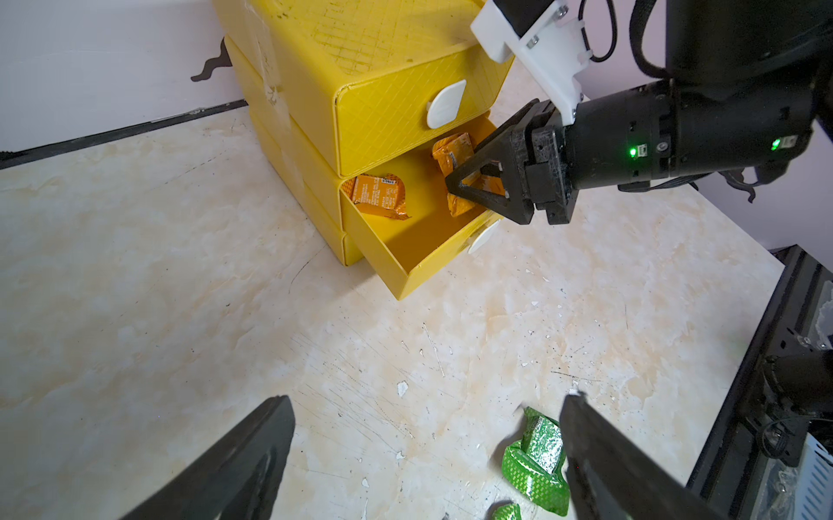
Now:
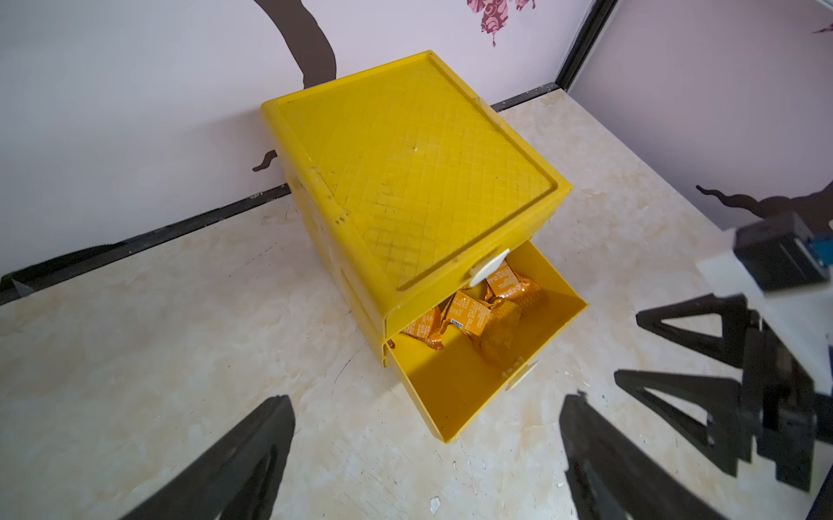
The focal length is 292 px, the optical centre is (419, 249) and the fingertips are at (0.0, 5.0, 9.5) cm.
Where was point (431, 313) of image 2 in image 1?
[394, 187]
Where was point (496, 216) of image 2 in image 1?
[454, 41]
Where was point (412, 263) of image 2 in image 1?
[364, 63]
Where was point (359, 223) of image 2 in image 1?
[305, 26]
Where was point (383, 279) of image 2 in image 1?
[332, 66]
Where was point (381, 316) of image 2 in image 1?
[330, 99]
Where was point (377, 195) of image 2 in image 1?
[325, 10]
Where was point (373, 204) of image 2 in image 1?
[321, 16]
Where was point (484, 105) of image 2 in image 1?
out of view
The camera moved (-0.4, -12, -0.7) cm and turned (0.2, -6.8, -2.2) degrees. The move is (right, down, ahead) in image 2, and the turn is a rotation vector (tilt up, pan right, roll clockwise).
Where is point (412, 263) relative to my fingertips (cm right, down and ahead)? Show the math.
Match in image 1: (364, 63)
Lens distortion: small
With the camera's turn undone = (364, 63) rotated by (-0.2, 6.8, 2.2) degrees = (406, 66)
Disparity in y = 66 - 263 = -197 px
Pixels from centre = 66 - 249 = -183 px
Depth = (focal length * move down - pixels from centre * move ahead) / disparity = (292 * (-12) - (-183) * (-0.7)) / (-197) = (-3504 - 128.1) / (-197) = -3632.1 / (-197) = 18.4 cm
Right of the camera = (x - centre x) * depth / focal length = (412 - 419) * 18.4 / 292 = -0.4 cm
Down from the camera = (y - centre y) * depth / focal length = (263 - 249) * 18.4 / 292 = 0.9 cm
Offset = (right, down, depth) - fingertips = (-0.4, 0.9, 18.4) - (0.0, 5.0, 9.5) = (-0.4, -4.1, 8.9) cm
Is that point where the fingertips would close? no
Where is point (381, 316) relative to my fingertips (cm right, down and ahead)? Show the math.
Match in image 1: (330, 99)
Lens distortion: small
With the camera's turn undone = (330, 99) rotated by (-0.2, 6.8, 2.2) degrees = (372, 102)
Disparity in y = 102 - 316 = -214 px
Pixels from centre = 102 - 249 = -147 px
Depth = (focal length * move down - pixels from centre * move ahead) / disparity = (292 * (-12) - (-147) * (-0.7)) / (-214) = (-3504 - 102.9) / (-214) = -3606.9 / (-214) = 16.9 cm
Right of the camera ~ -2.2 cm
Down from the camera ~ 3.6 cm
Offset = (right, down, depth) - fingertips = (-2.2, 3.6, 16.9) - (0.0, 5.0, 9.5) = (-2.2, -1.4, 7.4) cm
Is that point where the fingertips would close? no
